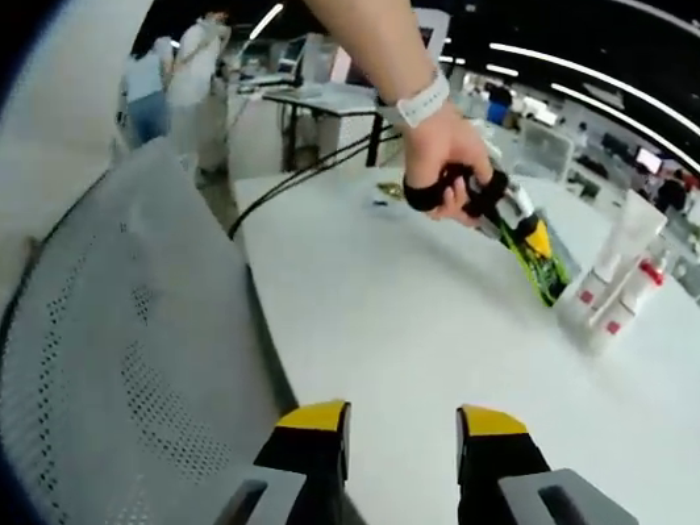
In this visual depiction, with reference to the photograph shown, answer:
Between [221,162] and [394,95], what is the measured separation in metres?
2.300

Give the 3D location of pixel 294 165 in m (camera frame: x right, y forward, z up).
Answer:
(-0.397, 1.800, 0.660)

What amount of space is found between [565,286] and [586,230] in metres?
0.464

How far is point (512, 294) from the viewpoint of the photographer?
303 mm

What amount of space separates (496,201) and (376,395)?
0.731 feet

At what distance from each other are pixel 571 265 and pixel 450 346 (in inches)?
8.91

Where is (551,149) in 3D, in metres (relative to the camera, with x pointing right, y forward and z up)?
(1.381, 1.471, 0.843)

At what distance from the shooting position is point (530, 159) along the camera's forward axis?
167.8cm

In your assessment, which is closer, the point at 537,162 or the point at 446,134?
the point at 446,134

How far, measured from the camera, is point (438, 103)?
19.5cm

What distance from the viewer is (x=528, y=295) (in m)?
0.303

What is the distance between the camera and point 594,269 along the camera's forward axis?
8.83 inches

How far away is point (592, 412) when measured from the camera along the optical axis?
16.7cm

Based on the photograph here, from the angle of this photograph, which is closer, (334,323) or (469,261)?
(334,323)

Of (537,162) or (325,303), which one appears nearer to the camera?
(325,303)

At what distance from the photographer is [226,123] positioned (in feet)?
4.989

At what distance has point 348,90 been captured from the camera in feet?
2.335

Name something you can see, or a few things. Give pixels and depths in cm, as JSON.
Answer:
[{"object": "round white table", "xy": [405, 319], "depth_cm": 25.8}]
